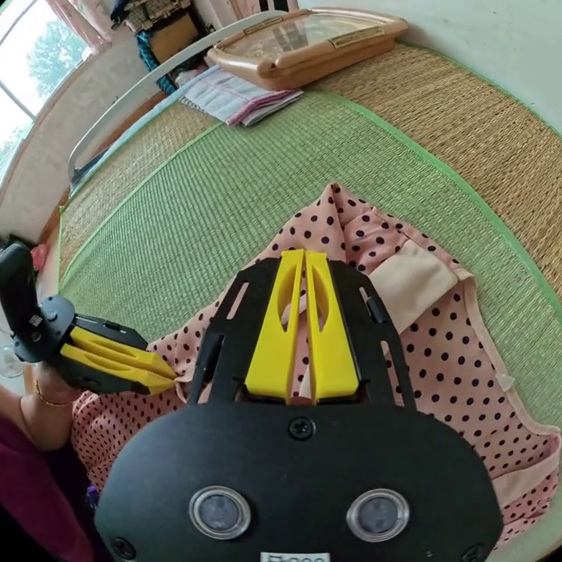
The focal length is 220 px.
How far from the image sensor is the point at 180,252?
0.281m

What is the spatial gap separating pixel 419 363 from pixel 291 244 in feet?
0.512

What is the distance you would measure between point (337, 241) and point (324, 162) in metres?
0.125

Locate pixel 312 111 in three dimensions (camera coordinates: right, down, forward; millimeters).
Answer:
(44, -260, 270)

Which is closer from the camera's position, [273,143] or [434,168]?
[434,168]

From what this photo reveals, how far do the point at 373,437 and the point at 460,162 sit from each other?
0.285 m

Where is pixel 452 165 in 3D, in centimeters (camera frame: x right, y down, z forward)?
(19.5, -12.9, 17.8)

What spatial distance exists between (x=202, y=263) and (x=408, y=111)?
0.351 metres

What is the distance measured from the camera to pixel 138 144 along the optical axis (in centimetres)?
44.8

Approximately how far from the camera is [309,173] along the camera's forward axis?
244 millimetres

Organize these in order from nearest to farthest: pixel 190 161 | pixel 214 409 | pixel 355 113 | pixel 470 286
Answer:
pixel 214 409
pixel 470 286
pixel 355 113
pixel 190 161

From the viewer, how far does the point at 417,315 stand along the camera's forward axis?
0.154m

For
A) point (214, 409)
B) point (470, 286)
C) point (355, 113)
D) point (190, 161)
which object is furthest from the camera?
point (190, 161)

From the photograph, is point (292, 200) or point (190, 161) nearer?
point (292, 200)

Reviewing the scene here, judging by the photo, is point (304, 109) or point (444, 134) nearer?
point (444, 134)

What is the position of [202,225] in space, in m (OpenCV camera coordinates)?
(-0.108, -0.073, 0.281)

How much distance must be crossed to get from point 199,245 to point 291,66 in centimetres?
31.7

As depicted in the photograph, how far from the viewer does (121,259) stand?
33.1 cm

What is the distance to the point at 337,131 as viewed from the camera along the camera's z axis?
0.244 m

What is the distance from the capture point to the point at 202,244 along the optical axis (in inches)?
10.67

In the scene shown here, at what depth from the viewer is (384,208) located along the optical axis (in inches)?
7.87

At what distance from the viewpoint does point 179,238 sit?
28.9 centimetres

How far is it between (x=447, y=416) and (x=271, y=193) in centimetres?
29.7
